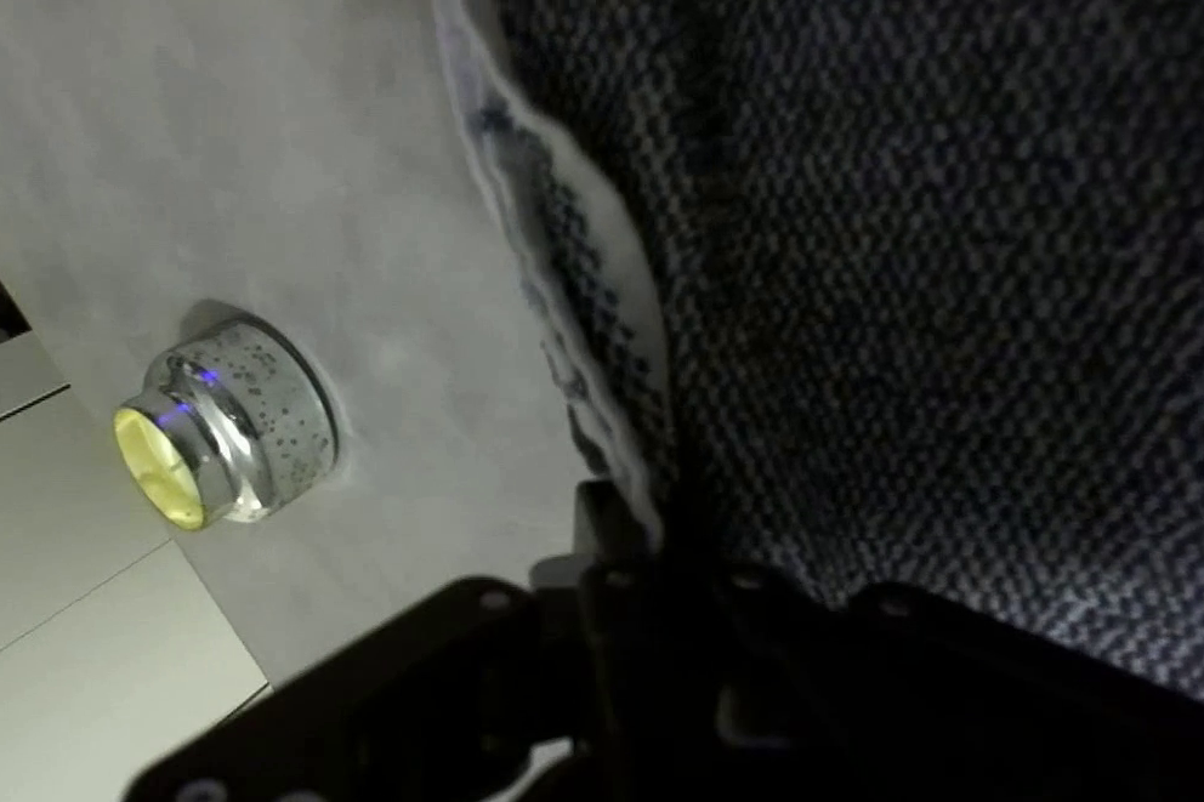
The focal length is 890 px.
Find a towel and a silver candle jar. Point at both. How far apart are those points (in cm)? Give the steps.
Towel: at (953, 305), depth ≈ 15.4 cm
Silver candle jar: at (243, 426), depth ≈ 34.8 cm
Offset across the image ≈ 17.5 cm
Depth offset = 34.8 - 15.4 = 19.4 cm
Total distance = sqrt(offset across the image^2 + depth offset^2) = sqrt(17.5^2 + 19.4^2) = 26.1 cm
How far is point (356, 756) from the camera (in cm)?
9.2
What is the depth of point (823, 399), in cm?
16.4
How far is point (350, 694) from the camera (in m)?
0.100
